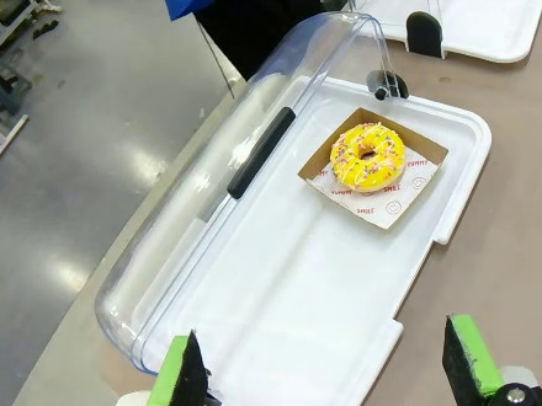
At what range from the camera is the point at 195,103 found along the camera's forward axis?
220.2 centimetres

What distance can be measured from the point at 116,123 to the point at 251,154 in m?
2.202

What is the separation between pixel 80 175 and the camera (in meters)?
2.265

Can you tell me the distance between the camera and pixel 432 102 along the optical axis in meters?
0.543

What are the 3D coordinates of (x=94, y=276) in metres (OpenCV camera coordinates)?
(-0.790, 0.324, 1.866)

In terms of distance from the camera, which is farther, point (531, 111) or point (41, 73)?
point (41, 73)

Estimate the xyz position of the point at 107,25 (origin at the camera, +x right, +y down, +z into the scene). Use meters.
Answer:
(-1.265, -1.345, 3.073)

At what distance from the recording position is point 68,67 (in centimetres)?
297.0

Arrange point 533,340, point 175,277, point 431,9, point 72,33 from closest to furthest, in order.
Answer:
point 175,277, point 533,340, point 431,9, point 72,33

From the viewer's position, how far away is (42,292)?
1.963 metres

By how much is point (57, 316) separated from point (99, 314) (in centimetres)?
173.6

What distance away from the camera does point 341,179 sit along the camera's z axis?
1.745 feet

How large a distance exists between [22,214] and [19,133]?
0.796m

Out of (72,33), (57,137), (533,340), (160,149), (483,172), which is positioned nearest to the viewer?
(533,340)

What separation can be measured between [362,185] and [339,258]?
9.2 centimetres

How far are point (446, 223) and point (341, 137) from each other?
176 millimetres

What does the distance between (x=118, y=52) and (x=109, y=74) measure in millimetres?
204

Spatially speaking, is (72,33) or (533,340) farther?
(72,33)

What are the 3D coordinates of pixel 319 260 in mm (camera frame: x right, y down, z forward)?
(56, 67, 517)

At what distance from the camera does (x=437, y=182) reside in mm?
504

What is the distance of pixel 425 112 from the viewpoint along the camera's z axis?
1.783ft

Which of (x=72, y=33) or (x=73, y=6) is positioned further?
(x=73, y=6)

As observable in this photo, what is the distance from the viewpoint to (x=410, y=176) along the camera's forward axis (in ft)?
1.704
